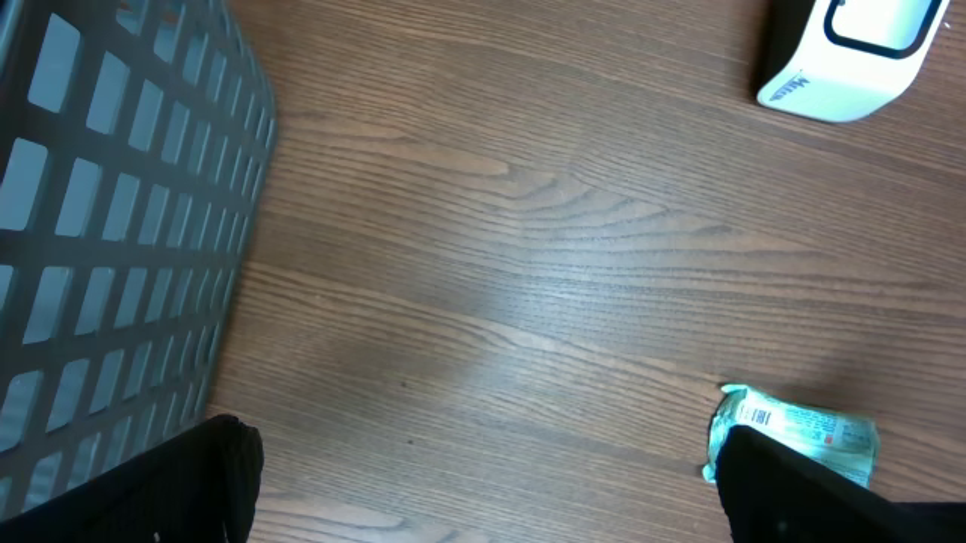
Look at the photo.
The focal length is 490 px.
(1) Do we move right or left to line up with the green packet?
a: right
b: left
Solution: a
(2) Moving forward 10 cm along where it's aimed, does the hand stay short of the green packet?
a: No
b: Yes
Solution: b
